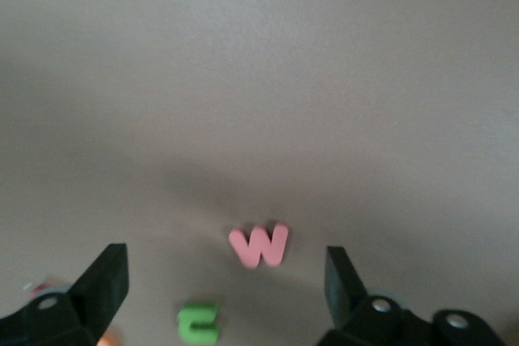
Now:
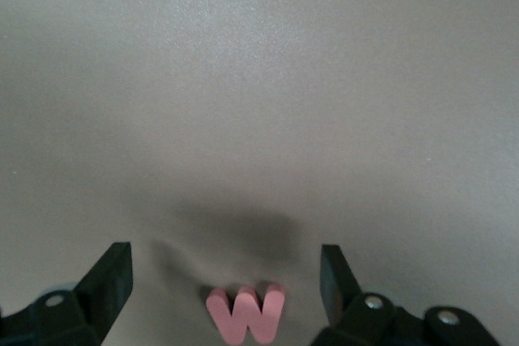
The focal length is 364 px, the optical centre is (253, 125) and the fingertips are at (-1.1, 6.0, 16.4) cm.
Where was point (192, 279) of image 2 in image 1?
[216, 222]
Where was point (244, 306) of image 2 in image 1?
[257, 239]
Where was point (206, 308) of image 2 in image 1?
[229, 241]
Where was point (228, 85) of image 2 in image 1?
[239, 72]
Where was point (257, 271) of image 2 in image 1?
[266, 213]
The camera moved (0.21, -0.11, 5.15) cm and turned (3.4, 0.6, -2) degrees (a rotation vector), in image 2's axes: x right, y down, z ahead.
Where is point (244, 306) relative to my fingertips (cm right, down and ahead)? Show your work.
In image 1: (257, 239)
Lens distortion: small
Corrected for the turn = (257, 239) rotated by (-3.4, -0.6, 2) degrees = (249, 263)
Disparity in y = 263 - 306 = -43 px
Pixels from centre = 263 - 125 = 138 px
Depth = (focal length * move down - pixels from centre * move ahead) / disparity = (364 * (-0.11) - 138 * 5.15) / (-43) = (-40.04 - 710.7) / (-43) = -750.74 / (-43) = 17.5 cm
Right of the camera = (x - centre x) * depth / focal length = (244 - 253) * 17.5 / 364 = -0.4 cm
Down from the camera = (y - centre y) * depth / focal length = (306 - 125) * 17.5 / 364 = 8.7 cm
From the fingertips = (right, down, depth) - fingertips = (-0.4, 8.7, 17.5) - (-1.1, 6.0, 16.4) = (0.7, 2.7, 1.1) cm
Would closing now pinch that exact spot? no
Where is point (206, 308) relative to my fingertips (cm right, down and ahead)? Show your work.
In image 1: (229, 241)
Lens distortion: small
Corrected for the turn = (229, 241) rotated by (-3.4, -0.6, 2) degrees = (220, 264)
Disparity in y = 264 - 308 = -44 px
Pixels from centre = 264 - 125 = 139 px
Depth = (focal length * move down - pixels from centre * move ahead) / disparity = (364 * (-0.11) - 139 * 5.15) / (-44) = (-40.04 - 715.85) / (-44) = -755.89 / (-44) = 17.2 cm
Right of the camera ≈ -2.2 cm
Down from the camera ≈ 8.8 cm
From the fingertips = (right, down, depth) - fingertips = (-2.2, 8.8, 17.2) - (-1.1, 6.0, 16.4) = (-1.1, 2.8, 0.8) cm
Would closing now pinch that exact spot? no
